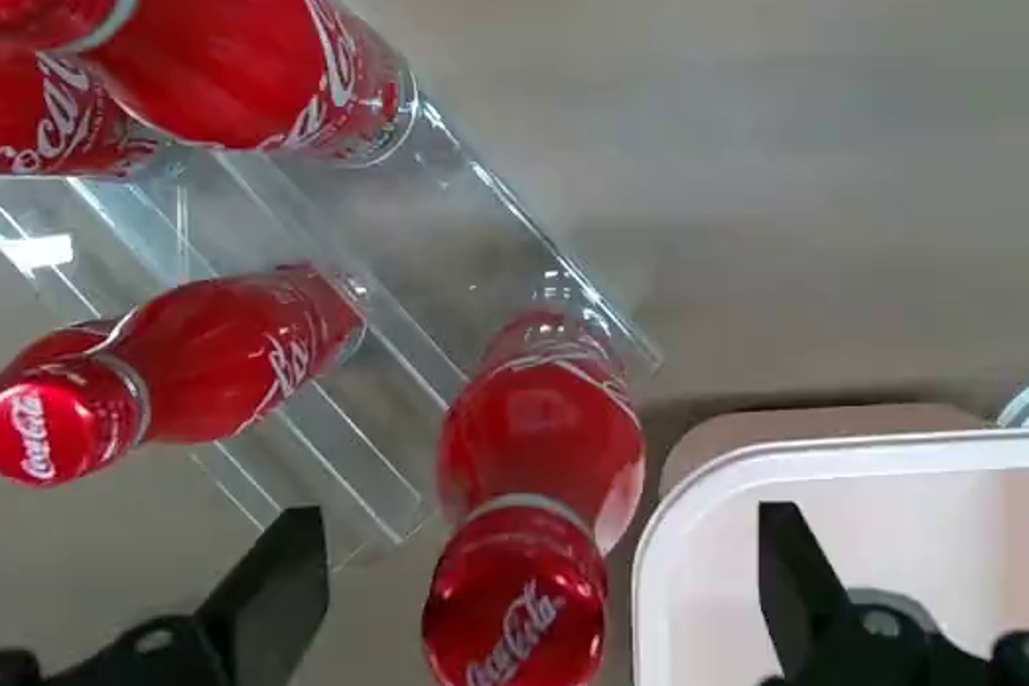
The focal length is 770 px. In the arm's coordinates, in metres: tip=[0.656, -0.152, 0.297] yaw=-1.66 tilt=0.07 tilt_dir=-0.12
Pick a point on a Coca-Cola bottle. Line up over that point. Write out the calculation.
Coca-Cola bottle: pixel (529, 515)
Spot straight below the gripper: (548, 511)
Error right in the picture ≈ -0.001 m
Error up in the picture ≈ 0.012 m
Picture right, in the arm's axes = (cos(yaw), sin(yaw)) = (cos(-1.66), sin(-1.66)) = (-0.089, -0.996)
Picture up, in the arm's axes = (-sin(yaw), cos(yaw)) = (0.996, -0.089)
Move = error right × picture right + error up × picture up = -0.001 × (-0.089, -0.996) + 0.012 × (0.996, -0.089) = (0.012, 0.000) m
Goal = tip + move = (0.656, -0.152) + (0.012, 0.000) = (0.668, -0.152) m
Length of the move = √(0.012² + 0.000²) = 0.012 m
Already lined up (within 0.02 m)? 0.012 < 0.02, so yes
